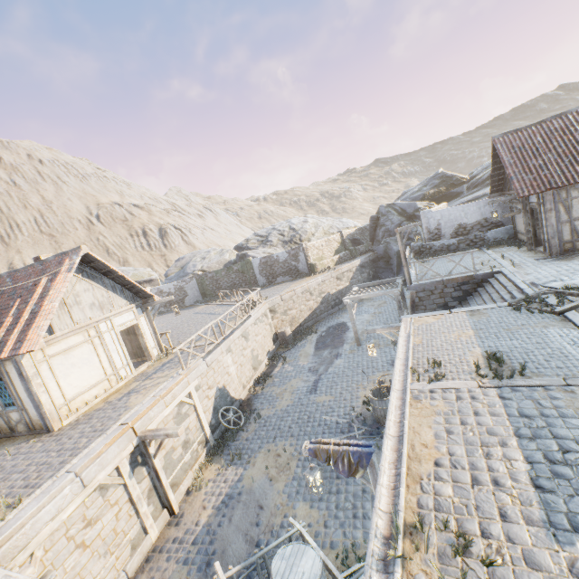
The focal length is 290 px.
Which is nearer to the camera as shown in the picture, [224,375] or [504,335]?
[504,335]

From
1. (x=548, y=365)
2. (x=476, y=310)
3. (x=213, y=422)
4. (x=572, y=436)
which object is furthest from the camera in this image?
(x=213, y=422)

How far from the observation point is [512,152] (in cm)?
1384

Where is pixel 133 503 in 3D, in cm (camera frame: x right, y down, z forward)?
(-446, 612, 828)

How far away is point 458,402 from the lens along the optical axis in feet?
19.2

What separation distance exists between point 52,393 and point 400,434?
37.7 ft

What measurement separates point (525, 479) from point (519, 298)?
7.05 metres

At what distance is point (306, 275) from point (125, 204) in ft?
197

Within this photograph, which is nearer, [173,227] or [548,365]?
[548,365]

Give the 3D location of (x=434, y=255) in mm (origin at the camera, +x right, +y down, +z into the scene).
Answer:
(10180, -2379, 20297)

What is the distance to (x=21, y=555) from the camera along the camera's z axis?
5.76 metres

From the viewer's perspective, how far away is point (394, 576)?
3326 millimetres

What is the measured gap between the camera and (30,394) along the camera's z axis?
32.0ft

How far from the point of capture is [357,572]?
238 inches

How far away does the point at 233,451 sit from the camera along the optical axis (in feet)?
37.4

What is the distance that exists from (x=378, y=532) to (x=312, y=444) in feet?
8.30

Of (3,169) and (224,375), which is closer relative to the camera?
(224,375)

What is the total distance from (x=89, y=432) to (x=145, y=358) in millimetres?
6644

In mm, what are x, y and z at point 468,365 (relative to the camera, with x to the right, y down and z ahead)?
(4313, 1845, 6988)

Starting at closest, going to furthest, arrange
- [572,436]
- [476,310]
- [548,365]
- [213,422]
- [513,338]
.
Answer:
[572,436] → [548,365] → [513,338] → [476,310] → [213,422]

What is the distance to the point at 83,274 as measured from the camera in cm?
1214

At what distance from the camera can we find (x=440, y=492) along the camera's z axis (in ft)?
13.8

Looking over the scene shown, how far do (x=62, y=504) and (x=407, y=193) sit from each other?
4014 cm
